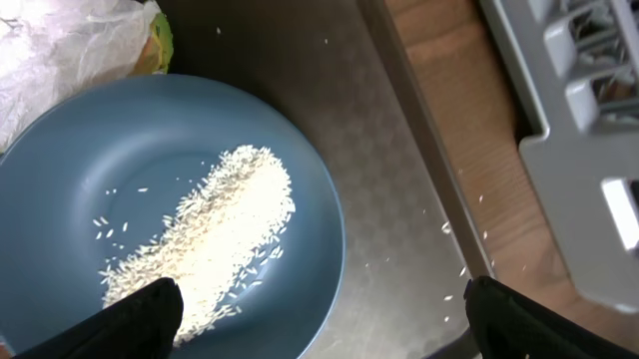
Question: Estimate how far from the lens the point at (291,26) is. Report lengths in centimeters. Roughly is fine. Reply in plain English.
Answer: The distance between the camera and the point at (291,26) comes out to 24 cm.

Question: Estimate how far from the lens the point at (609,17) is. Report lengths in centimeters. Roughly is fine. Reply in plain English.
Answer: The distance between the camera and the point at (609,17) comes out to 18 cm.

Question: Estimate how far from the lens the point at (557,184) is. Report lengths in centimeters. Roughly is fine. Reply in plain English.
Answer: The distance between the camera and the point at (557,184) comes out to 26 cm.

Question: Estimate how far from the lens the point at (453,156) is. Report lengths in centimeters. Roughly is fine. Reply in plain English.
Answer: The distance between the camera and the point at (453,156) comes out to 27 cm.

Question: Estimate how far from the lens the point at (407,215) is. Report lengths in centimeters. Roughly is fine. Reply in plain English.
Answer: The distance between the camera and the point at (407,215) comes out to 26 cm.

